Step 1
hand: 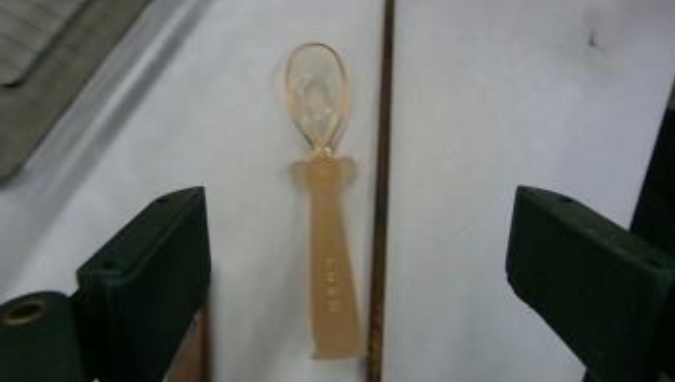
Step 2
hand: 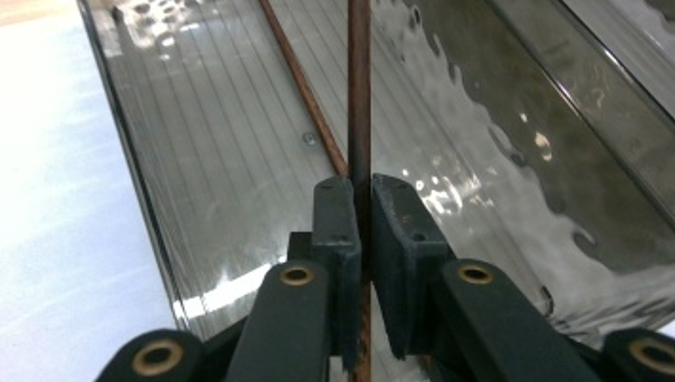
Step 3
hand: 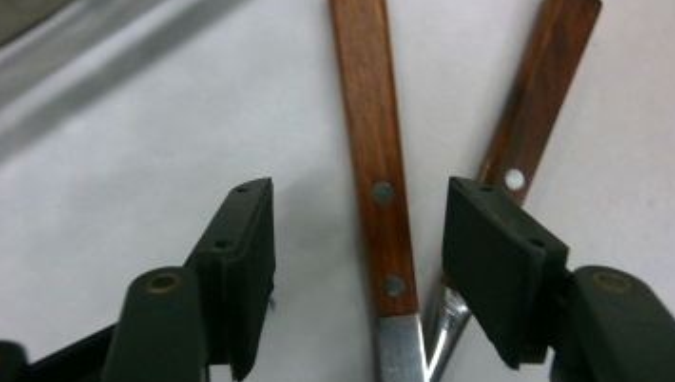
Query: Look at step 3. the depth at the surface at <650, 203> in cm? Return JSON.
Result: {"value_cm": 14.1}
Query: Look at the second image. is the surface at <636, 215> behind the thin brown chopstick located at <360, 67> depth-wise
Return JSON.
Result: {"value": true}
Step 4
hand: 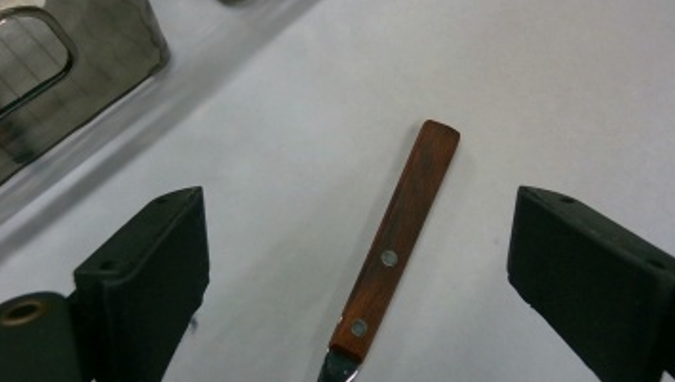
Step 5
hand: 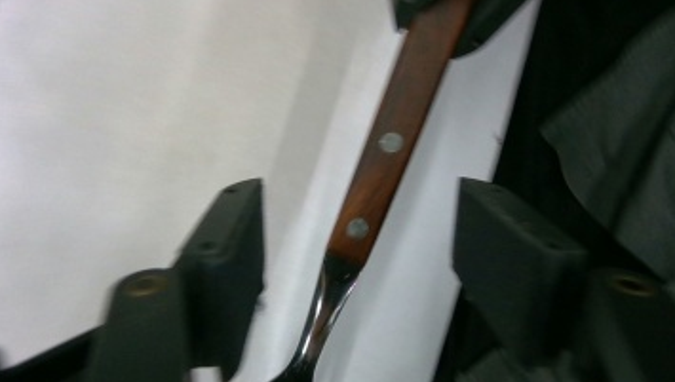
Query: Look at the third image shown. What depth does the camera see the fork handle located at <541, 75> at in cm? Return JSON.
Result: {"value_cm": 12.4}
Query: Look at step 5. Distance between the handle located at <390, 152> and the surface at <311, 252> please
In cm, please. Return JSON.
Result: {"value_cm": 6.9}
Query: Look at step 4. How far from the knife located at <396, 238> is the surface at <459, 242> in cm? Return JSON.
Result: {"value_cm": 2.8}
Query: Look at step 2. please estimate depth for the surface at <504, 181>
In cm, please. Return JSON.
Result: {"value_cm": 20.8}
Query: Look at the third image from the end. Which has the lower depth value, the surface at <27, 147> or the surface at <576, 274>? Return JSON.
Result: {"value": "surface at <576, 274>"}
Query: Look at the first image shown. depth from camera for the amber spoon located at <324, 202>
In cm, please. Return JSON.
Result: {"value_cm": 16.8}
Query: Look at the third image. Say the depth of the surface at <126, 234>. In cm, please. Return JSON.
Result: {"value_cm": 11.8}
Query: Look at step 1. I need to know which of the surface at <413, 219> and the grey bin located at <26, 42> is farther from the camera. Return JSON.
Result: {"value": "surface at <413, 219>"}
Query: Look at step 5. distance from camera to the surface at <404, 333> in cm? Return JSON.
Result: {"value_cm": 17.4}
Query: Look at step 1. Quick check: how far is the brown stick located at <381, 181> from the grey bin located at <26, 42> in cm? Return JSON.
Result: {"value_cm": 14.4}
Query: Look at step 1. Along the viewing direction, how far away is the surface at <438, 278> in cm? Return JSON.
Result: {"value_cm": 17.6}
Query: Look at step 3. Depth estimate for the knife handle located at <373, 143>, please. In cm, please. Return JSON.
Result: {"value_cm": 11.8}
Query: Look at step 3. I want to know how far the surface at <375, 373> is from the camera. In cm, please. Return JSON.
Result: {"value_cm": 13.1}
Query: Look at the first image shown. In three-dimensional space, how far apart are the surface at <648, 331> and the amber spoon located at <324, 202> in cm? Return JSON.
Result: {"value_cm": 11.8}
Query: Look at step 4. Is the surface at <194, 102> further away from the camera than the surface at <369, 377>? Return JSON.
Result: {"value": true}
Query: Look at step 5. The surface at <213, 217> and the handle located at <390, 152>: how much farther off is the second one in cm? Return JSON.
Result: {"value_cm": 3.5}
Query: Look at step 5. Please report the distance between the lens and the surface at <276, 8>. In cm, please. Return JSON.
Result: {"value_cm": 17.2}
